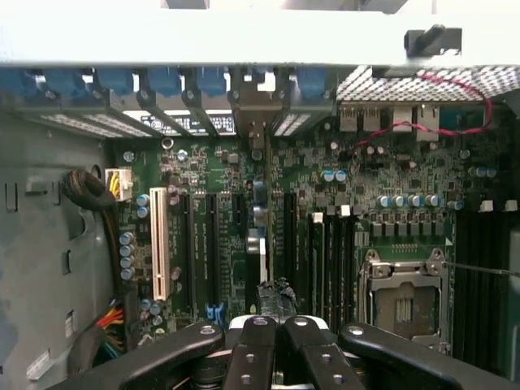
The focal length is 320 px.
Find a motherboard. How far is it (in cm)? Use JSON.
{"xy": [353, 210], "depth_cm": 24.4}
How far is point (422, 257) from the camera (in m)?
0.264
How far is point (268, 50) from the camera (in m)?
0.102
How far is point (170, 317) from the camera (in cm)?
25.8
